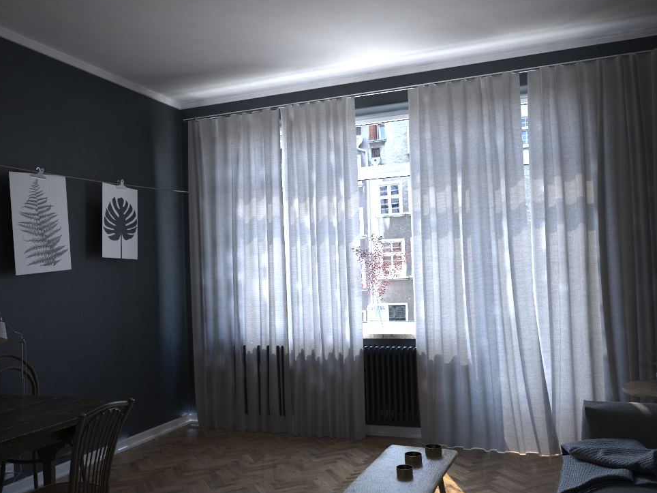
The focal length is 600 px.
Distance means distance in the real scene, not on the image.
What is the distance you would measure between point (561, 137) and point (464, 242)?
1.00 metres

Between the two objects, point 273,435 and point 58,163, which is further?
point 273,435

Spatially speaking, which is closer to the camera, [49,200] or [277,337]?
[49,200]

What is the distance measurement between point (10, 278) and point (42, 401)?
1.12 m

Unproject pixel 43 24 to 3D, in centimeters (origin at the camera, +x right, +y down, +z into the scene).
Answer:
(-183, -142, 392)

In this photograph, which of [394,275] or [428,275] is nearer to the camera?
[428,275]

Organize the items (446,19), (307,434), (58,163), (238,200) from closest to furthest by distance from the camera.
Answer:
(446,19) → (58,163) → (307,434) → (238,200)

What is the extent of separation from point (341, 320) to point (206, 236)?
1.51m

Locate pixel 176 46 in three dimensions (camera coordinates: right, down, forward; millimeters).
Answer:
(-1088, -1426, 4356)

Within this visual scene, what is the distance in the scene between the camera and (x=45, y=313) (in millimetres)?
4151

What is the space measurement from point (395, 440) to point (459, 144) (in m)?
2.37

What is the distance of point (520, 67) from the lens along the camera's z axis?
4.64 metres

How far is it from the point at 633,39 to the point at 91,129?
160 inches

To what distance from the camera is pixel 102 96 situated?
4799 mm

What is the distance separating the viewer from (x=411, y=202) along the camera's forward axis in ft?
15.6

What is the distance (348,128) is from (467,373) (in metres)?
2.14

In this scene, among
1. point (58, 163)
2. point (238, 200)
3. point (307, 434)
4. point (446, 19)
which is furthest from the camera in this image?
point (238, 200)

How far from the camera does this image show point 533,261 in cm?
440

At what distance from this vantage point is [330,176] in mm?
4945

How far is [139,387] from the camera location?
5.01 meters

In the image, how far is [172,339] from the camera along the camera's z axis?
5468 mm

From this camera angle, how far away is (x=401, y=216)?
203 inches

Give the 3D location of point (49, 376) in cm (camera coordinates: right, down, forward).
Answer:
(-192, 90, 415)
